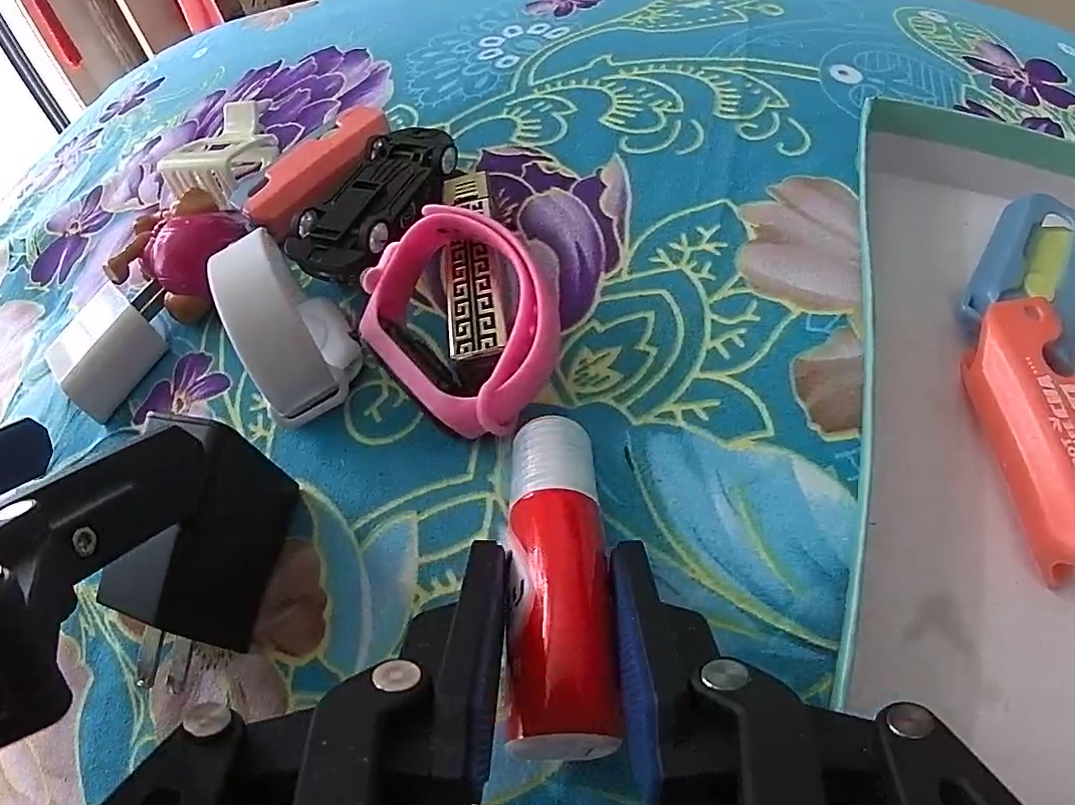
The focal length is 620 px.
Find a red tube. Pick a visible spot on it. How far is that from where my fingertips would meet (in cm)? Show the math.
Where the fingertips would meet: pixel (554, 571), depth ≈ 12.9 cm
Red tube: pixel (561, 606), depth ≈ 10.4 cm
Ahead = object depth - fingertip depth = 10.4 - 12.9 = -2.5 cm
Right of the fingertips ≈ 0.1 cm
Down from the fingertips ≈ -0.1 cm
Straight-line distance = sqrt(ahead^2 + right^2 + down^2) = sqrt((-2.5)^2 + 0.1^2 + (-0.1)^2) = 2.5 cm
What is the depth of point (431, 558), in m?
0.14
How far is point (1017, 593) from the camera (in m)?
0.11
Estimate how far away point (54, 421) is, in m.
0.20
